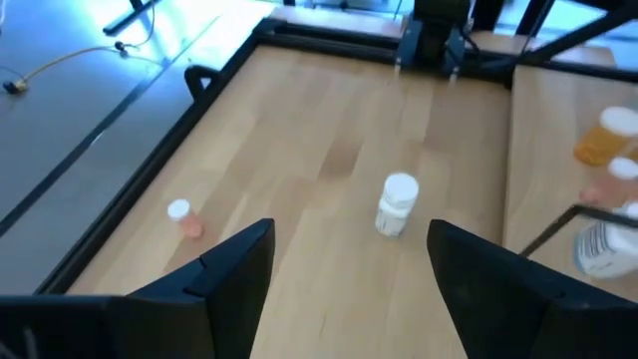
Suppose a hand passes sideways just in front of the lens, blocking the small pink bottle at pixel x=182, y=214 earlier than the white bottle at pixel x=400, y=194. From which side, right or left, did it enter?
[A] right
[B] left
B
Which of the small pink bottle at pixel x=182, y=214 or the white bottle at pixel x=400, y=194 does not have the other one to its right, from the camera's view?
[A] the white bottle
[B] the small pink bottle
A
